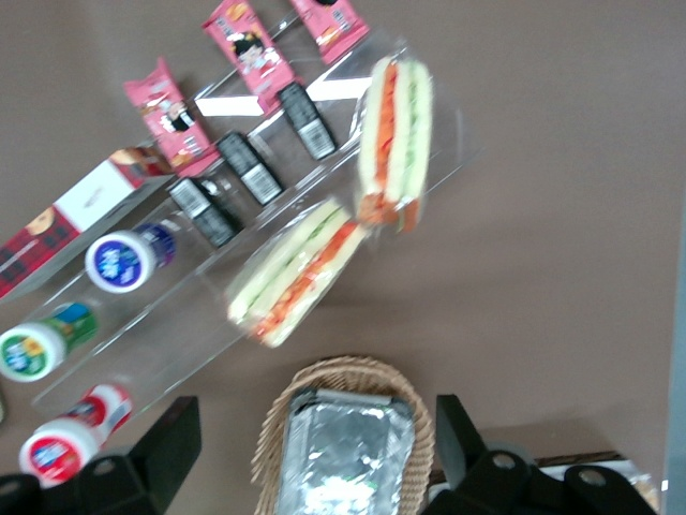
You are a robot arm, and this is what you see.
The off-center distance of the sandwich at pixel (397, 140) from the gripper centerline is 4.6 cm right.
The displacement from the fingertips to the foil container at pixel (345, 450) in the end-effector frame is 0.5 cm right, 24.2 cm down and 34.9 cm forward.
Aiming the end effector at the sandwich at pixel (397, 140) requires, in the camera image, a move up.
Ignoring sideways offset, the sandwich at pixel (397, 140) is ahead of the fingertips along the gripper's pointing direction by 17.0 cm.
